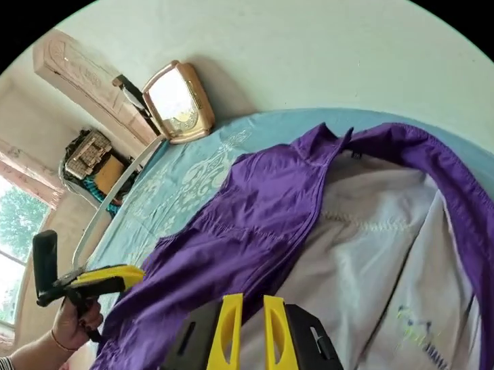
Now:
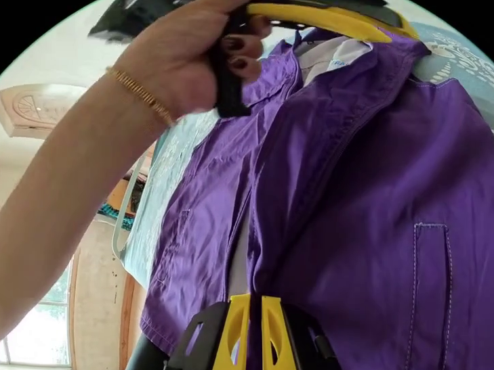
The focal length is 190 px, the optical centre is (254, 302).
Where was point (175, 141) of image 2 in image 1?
[162, 177]
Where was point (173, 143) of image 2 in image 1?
[160, 178]
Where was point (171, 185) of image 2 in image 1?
[133, 247]
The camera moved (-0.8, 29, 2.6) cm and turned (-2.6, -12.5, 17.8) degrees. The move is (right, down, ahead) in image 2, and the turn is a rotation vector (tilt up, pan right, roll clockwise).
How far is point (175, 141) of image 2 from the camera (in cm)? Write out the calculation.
In image 1: (162, 177)
Lens distortion: too large to triangulate
Estimated depth ≈ 59.2 cm
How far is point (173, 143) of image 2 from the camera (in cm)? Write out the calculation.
In image 1: (160, 178)
Lens distortion: too large to triangulate
Estimated depth ≈ 60.6 cm
